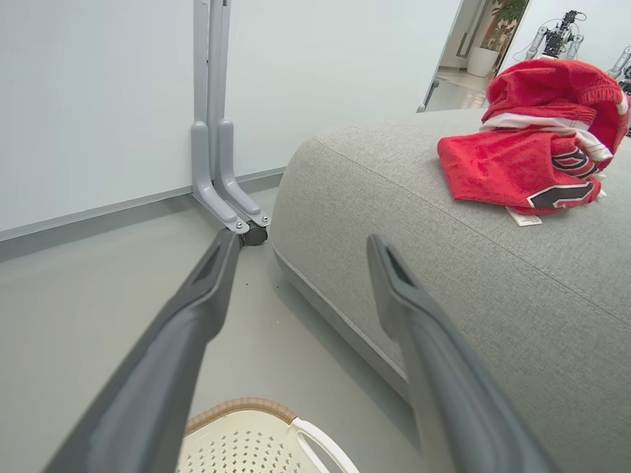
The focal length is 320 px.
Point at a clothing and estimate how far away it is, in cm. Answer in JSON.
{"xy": [530, 151], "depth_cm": 32.7}
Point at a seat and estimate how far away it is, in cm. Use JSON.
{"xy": [530, 315], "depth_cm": 29.7}
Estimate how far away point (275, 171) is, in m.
0.949
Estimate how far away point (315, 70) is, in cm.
85.5
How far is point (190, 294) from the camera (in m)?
0.079
